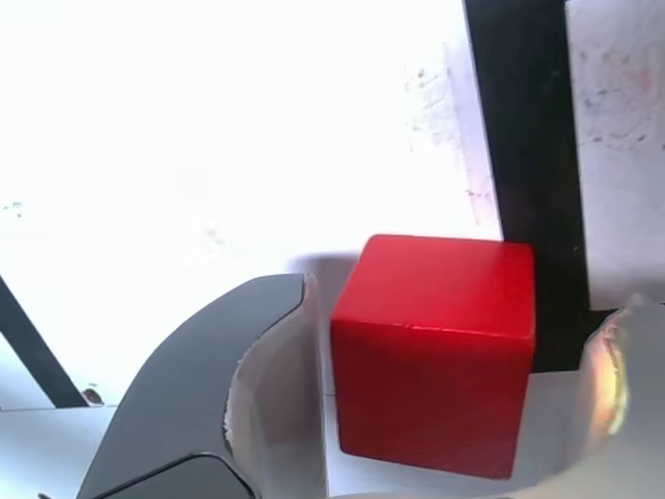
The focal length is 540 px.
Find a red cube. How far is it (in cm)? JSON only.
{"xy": [432, 355], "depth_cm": 11.0}
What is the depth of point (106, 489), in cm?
7.2
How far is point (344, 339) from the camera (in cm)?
11.5
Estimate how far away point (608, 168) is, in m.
0.116
